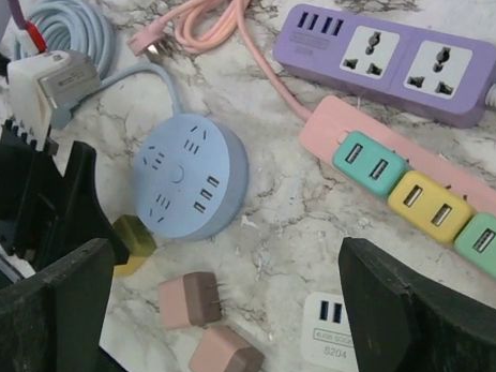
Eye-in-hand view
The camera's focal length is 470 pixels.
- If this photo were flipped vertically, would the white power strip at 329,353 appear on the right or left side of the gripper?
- Right
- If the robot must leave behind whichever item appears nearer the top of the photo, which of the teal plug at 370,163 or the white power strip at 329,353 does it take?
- The white power strip
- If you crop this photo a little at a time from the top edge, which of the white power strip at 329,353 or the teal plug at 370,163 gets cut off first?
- The teal plug
